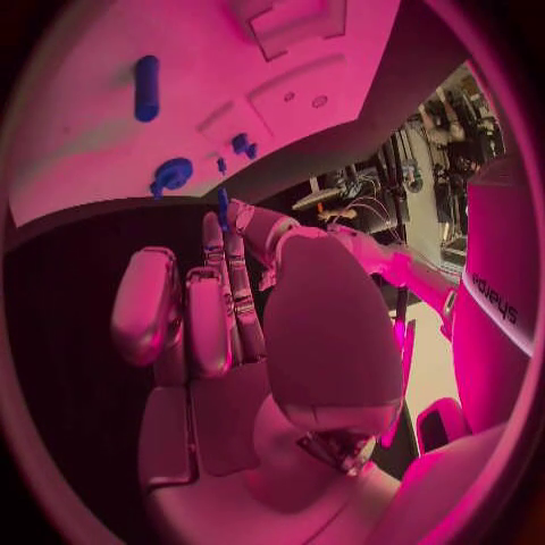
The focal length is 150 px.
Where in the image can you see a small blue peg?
[224,206]

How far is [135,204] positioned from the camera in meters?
0.245

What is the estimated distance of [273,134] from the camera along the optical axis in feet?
0.706

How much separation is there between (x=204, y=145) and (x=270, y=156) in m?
0.165

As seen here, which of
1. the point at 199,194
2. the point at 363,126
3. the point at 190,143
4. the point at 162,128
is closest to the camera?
the point at 162,128

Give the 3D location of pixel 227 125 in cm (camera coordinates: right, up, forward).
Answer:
(-5.3, 15.1, 15.9)

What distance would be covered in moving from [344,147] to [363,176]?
1.150 m

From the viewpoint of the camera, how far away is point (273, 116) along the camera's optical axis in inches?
6.66

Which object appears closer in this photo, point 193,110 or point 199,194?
point 193,110

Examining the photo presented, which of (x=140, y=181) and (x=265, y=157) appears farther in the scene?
(x=265, y=157)

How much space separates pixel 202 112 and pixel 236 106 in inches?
1.53

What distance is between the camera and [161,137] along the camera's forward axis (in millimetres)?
126

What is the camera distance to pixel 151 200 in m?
0.271

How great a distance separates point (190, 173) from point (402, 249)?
0.627 meters

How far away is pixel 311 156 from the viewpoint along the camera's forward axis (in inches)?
14.60

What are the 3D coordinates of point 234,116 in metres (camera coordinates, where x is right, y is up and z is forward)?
(-0.042, 0.151, 0.147)

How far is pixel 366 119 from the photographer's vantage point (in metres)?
0.218

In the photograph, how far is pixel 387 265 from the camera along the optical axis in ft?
1.361
